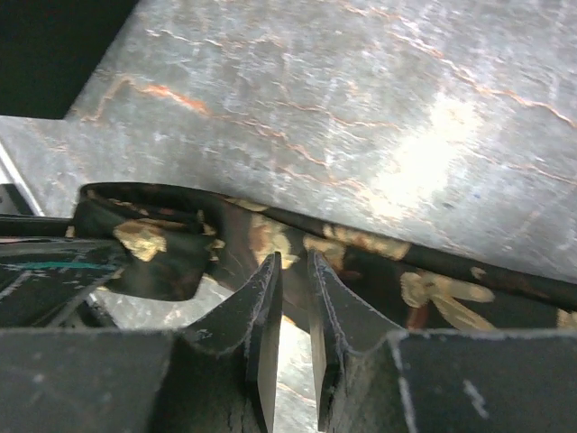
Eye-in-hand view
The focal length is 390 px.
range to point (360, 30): 147 mm
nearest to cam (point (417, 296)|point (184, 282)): point (417, 296)
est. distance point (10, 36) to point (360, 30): 180 mm
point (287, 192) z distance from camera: 176 mm
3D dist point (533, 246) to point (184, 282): 144 mm
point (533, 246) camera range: 122 mm
